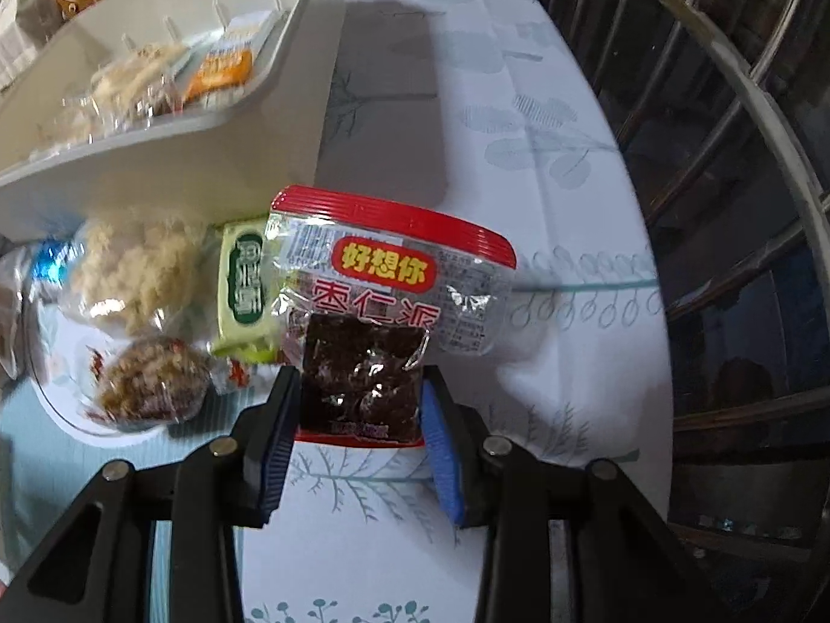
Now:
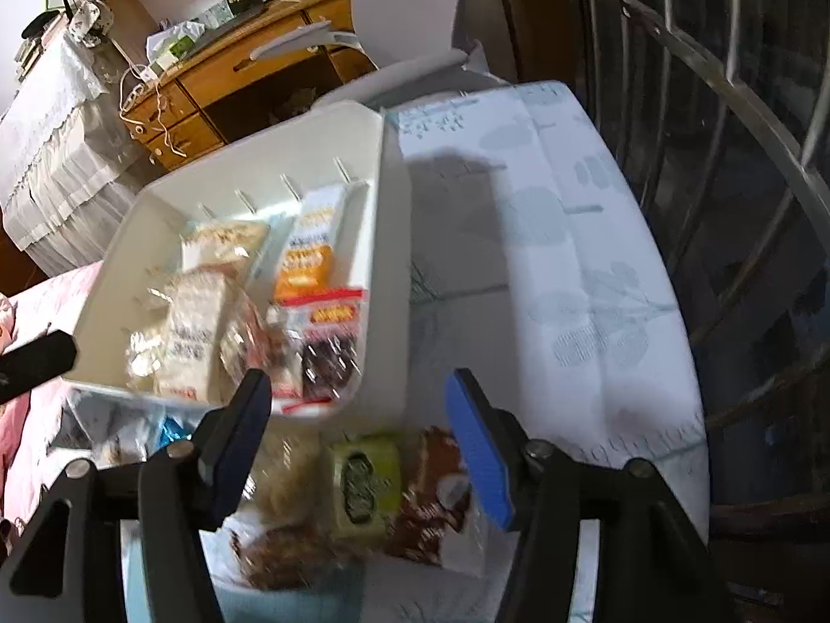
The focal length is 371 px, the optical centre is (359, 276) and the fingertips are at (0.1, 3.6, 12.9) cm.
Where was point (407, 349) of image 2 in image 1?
[321, 132]
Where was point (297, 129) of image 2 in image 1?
out of view
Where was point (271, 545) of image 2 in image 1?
[135, 359]
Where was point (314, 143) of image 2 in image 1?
out of view
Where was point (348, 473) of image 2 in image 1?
[236, 256]
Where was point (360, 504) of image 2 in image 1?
[248, 295]
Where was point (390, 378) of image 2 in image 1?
[302, 132]
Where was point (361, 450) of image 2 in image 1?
[255, 230]
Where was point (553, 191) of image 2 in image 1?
[492, 36]
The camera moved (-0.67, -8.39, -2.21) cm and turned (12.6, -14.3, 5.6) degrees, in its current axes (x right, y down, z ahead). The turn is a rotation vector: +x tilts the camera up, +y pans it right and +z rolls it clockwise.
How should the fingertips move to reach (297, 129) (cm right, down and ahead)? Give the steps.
Match in image 1: out of view, so can't triangulate
Depth by eye ≈ 31.4 cm
Right of the camera ≈ -5.7 cm
Down from the camera ≈ -13.4 cm
From the fingertips = (right, down, depth) - fingertips = (-5.7, -13.4, 31.4) - (0.1, 3.6, 12.9) = (-5.8, -17.0, 18.5) cm
Between the fingers? no
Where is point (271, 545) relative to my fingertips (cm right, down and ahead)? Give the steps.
Match in image 1: (135, 359)
Lens distortion: too large to triangulate
Depth by eye ≈ 17.7 cm
Right of the camera ≈ -5.3 cm
Down from the camera ≈ 16.3 cm
From the fingertips = (right, down, depth) - fingertips = (-5.3, 16.3, 17.7) - (0.1, 3.6, 12.9) = (-5.4, 12.7, 4.8) cm
Between the fingers? no
